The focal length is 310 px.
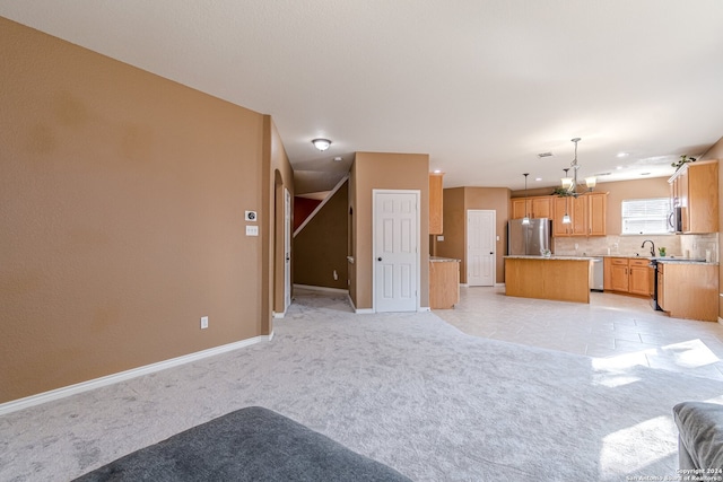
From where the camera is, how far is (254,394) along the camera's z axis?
2502mm

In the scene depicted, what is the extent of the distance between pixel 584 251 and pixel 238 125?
28.3 feet

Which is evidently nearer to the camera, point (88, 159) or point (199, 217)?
point (88, 159)

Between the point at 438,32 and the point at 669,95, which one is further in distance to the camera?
the point at 669,95

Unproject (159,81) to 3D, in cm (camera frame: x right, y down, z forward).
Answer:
(-197, -155, 305)

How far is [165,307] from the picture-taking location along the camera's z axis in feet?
10.0

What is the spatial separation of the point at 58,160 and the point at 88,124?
1.28 feet

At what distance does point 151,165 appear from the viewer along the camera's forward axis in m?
2.99

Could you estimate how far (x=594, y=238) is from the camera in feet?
26.2

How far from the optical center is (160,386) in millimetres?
2646

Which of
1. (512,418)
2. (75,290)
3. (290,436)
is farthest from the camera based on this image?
(75,290)

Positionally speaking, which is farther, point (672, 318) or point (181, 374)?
point (672, 318)

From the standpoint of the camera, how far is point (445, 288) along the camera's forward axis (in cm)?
577

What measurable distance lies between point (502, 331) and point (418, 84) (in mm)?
3312

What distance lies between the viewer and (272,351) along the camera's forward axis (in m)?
3.50

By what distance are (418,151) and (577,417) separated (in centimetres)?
430

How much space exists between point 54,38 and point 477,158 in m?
5.71

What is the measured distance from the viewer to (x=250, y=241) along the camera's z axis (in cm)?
380

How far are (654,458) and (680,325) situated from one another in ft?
13.6

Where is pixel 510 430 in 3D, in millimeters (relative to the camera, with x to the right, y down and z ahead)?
(954, 1219, 2008)

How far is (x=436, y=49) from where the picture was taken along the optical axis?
257 centimetres

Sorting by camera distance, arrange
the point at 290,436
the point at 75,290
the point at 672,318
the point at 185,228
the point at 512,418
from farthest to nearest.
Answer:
1. the point at 672,318
2. the point at 185,228
3. the point at 75,290
4. the point at 512,418
5. the point at 290,436

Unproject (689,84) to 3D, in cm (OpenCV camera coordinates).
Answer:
(325, -156, 310)
